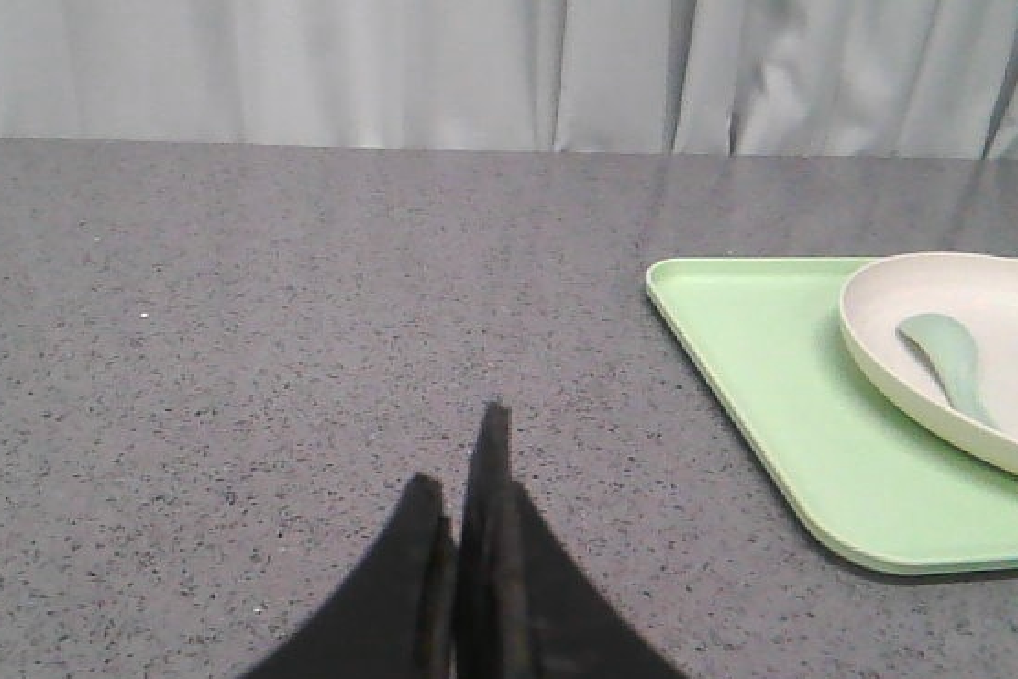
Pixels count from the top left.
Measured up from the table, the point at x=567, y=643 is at 7.5in.
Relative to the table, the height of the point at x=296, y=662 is 7.5in.
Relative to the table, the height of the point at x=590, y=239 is 0.0in.
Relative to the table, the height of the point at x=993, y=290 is 0.7in.
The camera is 9.9in above the table.
